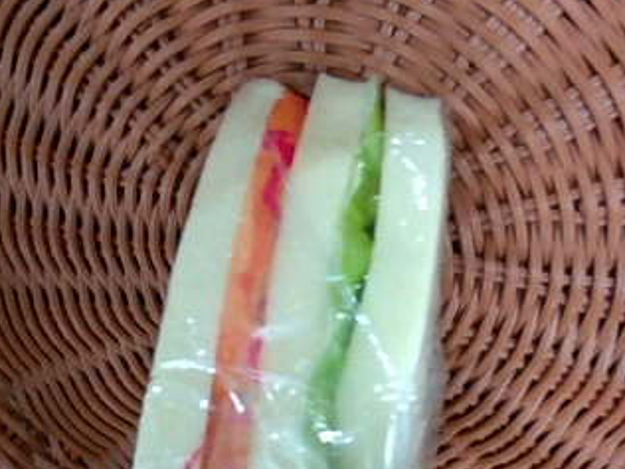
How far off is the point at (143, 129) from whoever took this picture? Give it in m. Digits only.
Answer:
0.193
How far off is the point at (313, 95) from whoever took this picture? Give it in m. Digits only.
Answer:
0.170
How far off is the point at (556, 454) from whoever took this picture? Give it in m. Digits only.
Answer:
0.196
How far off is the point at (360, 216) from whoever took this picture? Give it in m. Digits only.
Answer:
0.153
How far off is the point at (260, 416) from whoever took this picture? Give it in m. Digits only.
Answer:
0.139
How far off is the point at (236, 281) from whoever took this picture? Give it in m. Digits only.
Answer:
0.147
